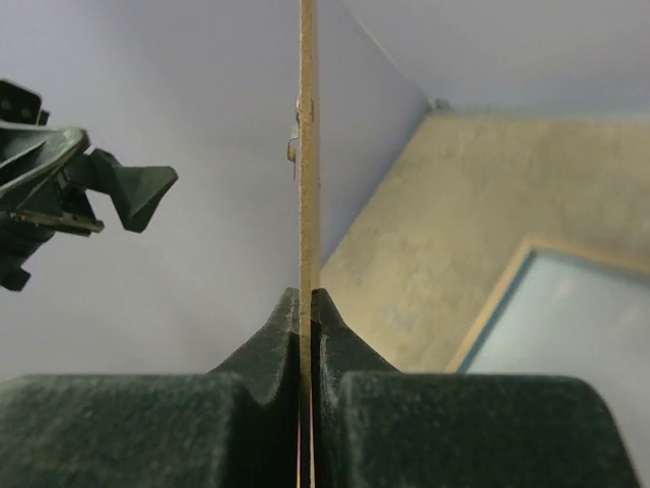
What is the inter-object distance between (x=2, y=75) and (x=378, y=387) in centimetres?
73.2

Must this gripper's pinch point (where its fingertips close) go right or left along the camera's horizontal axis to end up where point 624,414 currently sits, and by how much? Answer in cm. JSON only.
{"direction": "right", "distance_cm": 25.8}

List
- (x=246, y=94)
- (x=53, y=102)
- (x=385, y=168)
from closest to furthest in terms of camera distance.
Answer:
(x=53, y=102) < (x=246, y=94) < (x=385, y=168)

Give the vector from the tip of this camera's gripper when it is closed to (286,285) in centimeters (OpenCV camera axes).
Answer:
(-6.7, 6.1, 68.9)

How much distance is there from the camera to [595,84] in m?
0.548

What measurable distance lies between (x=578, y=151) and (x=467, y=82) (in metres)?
0.241

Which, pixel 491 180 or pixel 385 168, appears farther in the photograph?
pixel 385 168

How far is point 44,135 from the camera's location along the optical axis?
0.319 m

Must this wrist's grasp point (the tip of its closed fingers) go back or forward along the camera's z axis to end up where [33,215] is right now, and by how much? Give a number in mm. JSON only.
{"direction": "forward", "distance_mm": 180}

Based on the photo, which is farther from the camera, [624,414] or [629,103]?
[629,103]

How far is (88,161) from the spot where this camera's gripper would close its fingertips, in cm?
37.0

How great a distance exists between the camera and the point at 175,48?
0.656m

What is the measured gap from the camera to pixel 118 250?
0.695 meters

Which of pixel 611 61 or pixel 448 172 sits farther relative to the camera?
pixel 448 172

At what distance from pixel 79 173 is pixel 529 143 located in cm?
55.4

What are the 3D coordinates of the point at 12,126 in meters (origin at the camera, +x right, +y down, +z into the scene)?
(-0.236, -0.089, 0.324)

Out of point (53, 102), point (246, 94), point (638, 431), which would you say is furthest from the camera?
point (246, 94)

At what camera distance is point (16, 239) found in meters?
0.376

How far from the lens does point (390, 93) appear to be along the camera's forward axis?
2.717ft

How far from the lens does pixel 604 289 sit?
1.436 feet

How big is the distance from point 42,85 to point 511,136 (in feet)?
2.179

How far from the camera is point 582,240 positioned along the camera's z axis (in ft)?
1.582

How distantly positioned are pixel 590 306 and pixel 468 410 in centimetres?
47.9

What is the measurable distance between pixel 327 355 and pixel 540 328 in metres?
0.443

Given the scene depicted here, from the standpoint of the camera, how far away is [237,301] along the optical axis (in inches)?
31.69

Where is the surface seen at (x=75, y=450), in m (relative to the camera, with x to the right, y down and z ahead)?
(-0.018, 0.015, 0.030)

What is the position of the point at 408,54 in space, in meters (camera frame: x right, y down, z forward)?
(0.142, -0.321, 0.756)
